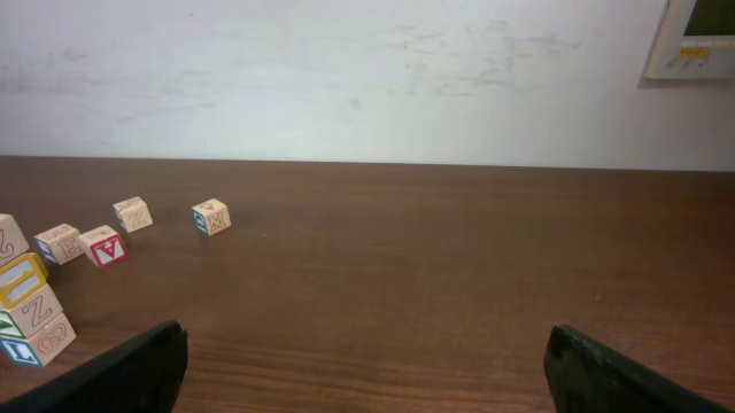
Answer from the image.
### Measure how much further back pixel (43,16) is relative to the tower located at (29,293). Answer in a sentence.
Depth difference is 296 millimetres.

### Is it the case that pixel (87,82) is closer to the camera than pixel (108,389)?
no

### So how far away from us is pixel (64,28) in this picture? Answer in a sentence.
It's about 575 millimetres away.

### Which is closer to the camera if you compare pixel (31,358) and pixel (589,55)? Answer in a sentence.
Pixel (31,358) is the nearer one.

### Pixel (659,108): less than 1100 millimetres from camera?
yes

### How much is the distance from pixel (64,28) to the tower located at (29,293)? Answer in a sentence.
I'd say 505 millimetres.

